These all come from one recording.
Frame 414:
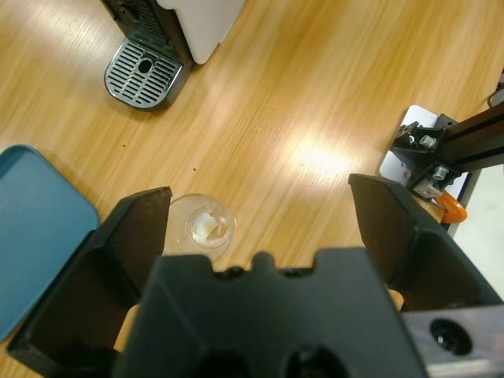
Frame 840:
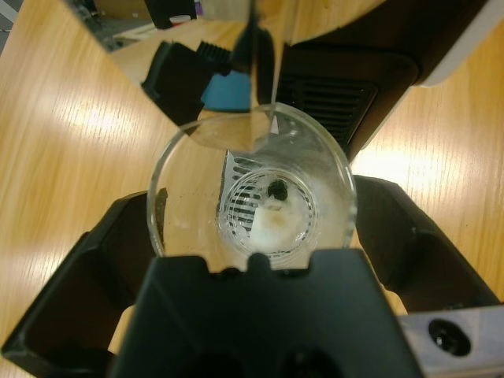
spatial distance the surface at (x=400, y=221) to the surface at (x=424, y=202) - 11.4 cm
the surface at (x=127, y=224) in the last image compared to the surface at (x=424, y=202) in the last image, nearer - The surface at (x=127, y=224) in the last image
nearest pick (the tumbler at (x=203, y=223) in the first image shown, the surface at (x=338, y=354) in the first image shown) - The surface at (x=338, y=354) in the first image shown
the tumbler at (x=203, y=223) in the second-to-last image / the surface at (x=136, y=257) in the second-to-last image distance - 21.9 cm
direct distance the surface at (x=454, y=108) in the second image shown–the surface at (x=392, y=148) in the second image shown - 5.4 cm
